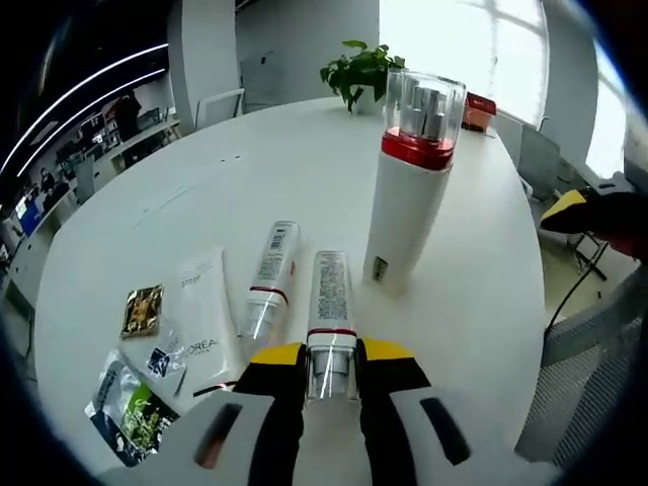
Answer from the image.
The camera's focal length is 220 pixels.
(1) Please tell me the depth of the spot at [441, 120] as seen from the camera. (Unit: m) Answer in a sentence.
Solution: The spot at [441, 120] appears at a camera distance of 0.085 metres.
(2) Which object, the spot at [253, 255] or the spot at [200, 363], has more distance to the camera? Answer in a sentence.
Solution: Of the spot at [253, 255] and the spot at [200, 363], the more distant from the viewpoint is the spot at [253, 255].
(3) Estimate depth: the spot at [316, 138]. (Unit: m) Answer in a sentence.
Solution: The spot at [316, 138] has a depth from the camera of 0.497 metres.
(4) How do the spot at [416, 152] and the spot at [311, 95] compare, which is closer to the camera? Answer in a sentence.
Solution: The spot at [416, 152] and the spot at [311, 95] differ in depth, and the closer of them is the spot at [416, 152].
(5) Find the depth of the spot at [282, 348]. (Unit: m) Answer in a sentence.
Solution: In camera coordinates, the spot at [282, 348] has a depth of 0.094 metres.
